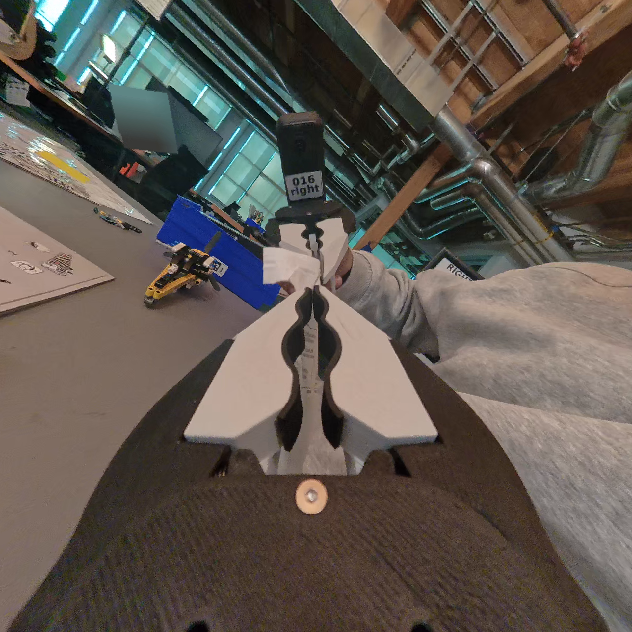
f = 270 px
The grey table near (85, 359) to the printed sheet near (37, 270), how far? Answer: approx. 11.1 centimetres
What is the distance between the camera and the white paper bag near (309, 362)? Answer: approx. 17.7 centimetres
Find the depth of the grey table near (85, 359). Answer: approx. 19.1 centimetres
